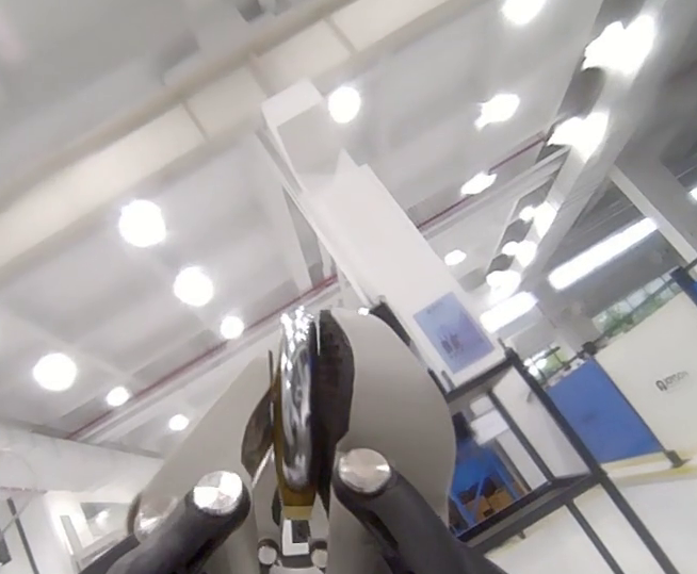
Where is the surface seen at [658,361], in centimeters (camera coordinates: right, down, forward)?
(204.4, 48.2, 343.3)

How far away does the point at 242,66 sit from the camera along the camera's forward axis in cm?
347.1

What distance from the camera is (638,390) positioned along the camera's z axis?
12.364 ft

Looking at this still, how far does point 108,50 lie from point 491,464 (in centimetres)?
434.8

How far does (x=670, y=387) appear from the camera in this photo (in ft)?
11.24

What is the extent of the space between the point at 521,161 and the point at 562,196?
71.7cm

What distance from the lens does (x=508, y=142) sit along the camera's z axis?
5571 millimetres

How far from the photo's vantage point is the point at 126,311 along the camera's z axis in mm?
4780

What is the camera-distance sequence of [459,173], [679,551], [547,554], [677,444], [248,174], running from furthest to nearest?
[459,173] → [248,174] → [677,444] → [547,554] → [679,551]

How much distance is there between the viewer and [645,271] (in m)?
6.41

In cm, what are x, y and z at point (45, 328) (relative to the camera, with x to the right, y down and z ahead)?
(-270.1, 34.1, 437.7)

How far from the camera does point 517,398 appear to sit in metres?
4.05

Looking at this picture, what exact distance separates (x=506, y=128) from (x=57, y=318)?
4638mm

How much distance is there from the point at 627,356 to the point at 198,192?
342.6cm

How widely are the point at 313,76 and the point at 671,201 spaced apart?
460.2 centimetres

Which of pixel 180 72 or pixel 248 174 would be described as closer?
pixel 180 72

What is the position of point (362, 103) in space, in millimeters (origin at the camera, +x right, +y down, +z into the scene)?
(111, -1411, 4162)

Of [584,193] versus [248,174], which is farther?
[584,193]

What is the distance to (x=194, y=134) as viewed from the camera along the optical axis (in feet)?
10.98

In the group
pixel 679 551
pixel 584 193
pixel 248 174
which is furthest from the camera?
pixel 584 193

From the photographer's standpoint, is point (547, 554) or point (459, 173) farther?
point (459, 173)

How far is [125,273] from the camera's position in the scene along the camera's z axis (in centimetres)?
438.0

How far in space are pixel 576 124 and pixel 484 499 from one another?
399.5 centimetres
